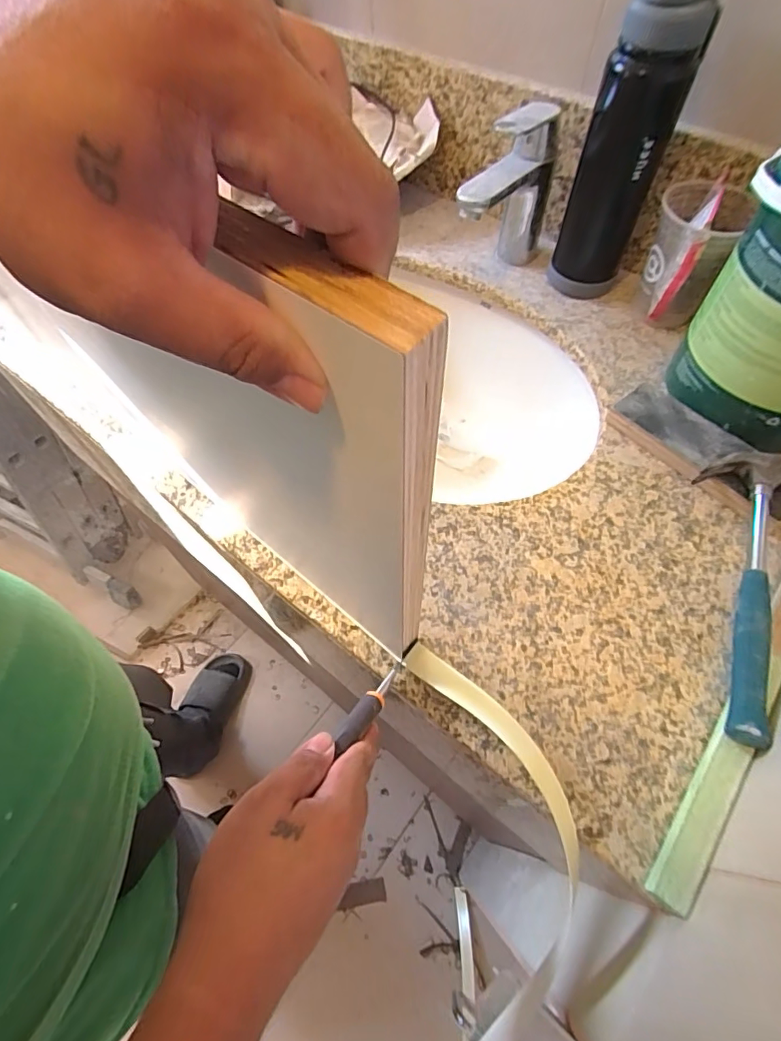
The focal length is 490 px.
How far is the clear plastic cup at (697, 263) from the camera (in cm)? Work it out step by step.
Edges: (719, 180), (648, 321)
True size ≈ 17.0 cm
Size in the image = √((719 - 648)² + (321 - 180)²) = 158 px
Distance from the camera = focal length · true size / size in the image = 490 · 17.0 / 158 = 52.7 cm
